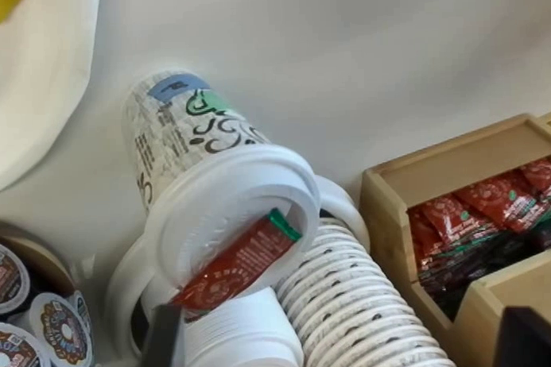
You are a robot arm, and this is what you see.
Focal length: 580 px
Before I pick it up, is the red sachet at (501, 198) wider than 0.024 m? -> yes
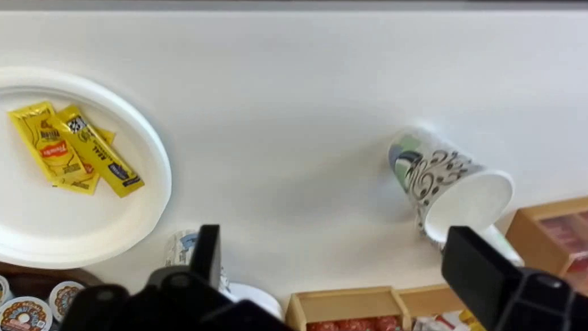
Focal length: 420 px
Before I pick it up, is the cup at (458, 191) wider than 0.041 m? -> yes
